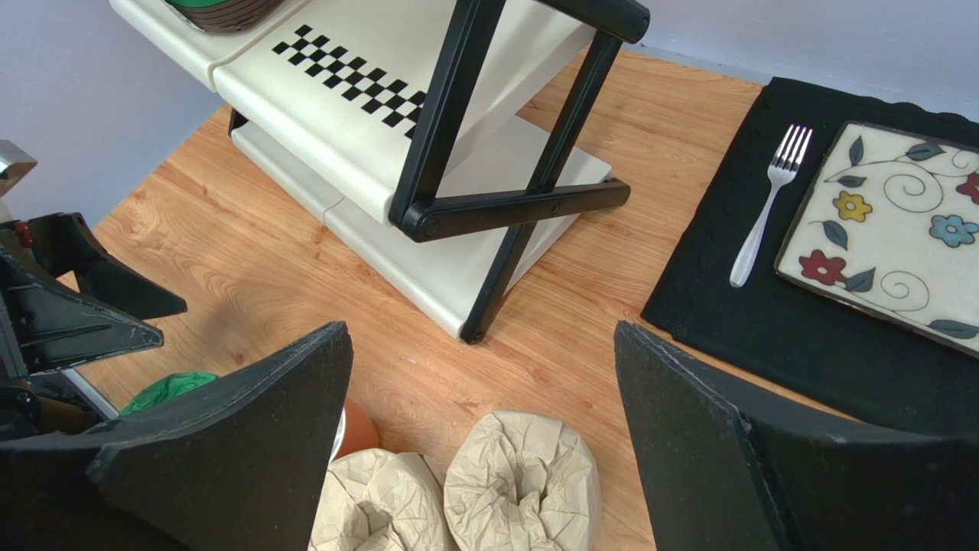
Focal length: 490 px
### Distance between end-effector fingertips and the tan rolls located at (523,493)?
about 221 mm

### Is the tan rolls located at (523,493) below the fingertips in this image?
yes

